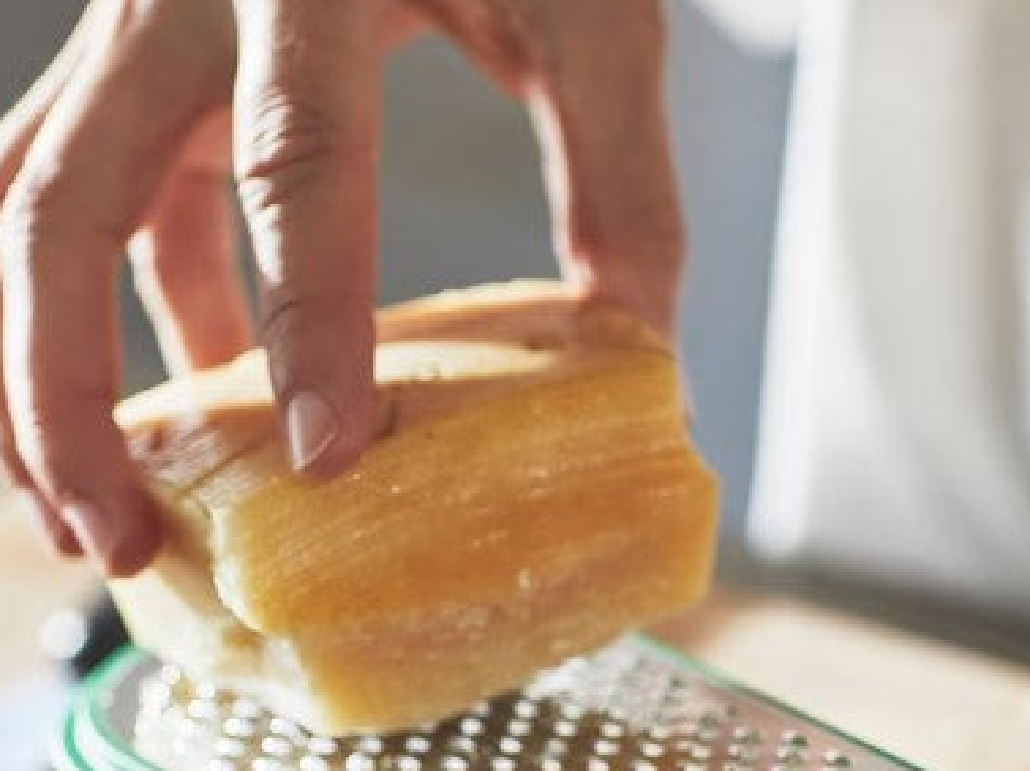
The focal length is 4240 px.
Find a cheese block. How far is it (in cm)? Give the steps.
Position in the image: (423, 516)
Opposite edges: (118, 603), (685, 439)
Span in the image = √((685 - 118)² + (603 - 439)²) = 590 px
Real span ≈ 8.0 cm
Distance from the camera = focal length · real span / span in the image = 4240 · 8.0 / 590 = 57.5 cm
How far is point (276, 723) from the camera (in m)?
0.59
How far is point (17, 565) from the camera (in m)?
0.79
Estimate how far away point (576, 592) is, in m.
0.58
